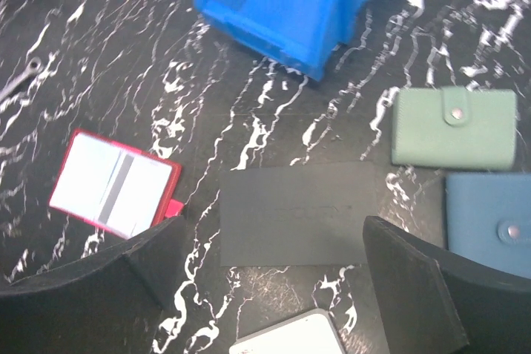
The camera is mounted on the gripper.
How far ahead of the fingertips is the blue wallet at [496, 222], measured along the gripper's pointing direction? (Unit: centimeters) 7.2 centimeters
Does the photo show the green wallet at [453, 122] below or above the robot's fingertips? above
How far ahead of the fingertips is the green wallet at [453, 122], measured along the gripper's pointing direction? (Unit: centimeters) 15.4 centimeters
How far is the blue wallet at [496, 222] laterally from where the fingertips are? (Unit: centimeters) right 20.0 centimeters
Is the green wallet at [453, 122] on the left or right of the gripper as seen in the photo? right
